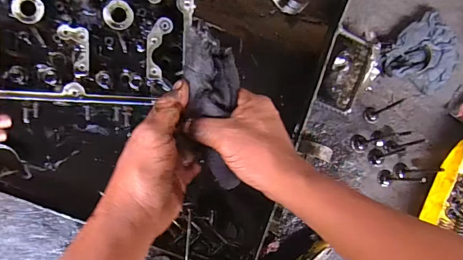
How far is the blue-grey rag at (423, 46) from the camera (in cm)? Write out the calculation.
Edges: (383, 74), (444, 20)
Physical span ≈ 14.5 cm
Apparent span = √((444 - 383)² + (74 - 20)²) = 81 px
Focal length ≈ 360 px
Distance = focal length × physical span / apparent span = 360 × 14.5 / 81 = 64.4 cm
